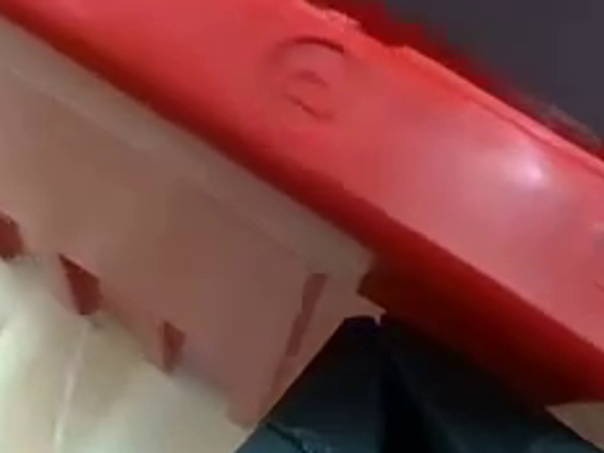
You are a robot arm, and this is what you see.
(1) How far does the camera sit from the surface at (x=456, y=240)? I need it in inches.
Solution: 3.1 inches
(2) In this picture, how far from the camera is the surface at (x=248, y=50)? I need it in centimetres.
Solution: 8.3 centimetres
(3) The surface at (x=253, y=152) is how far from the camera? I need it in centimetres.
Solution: 8.1 centimetres
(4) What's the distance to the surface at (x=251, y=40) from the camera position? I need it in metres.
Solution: 0.083 metres
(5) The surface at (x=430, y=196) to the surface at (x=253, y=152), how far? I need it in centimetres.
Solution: 1.7 centimetres
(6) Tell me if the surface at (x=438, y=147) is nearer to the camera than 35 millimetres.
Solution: no
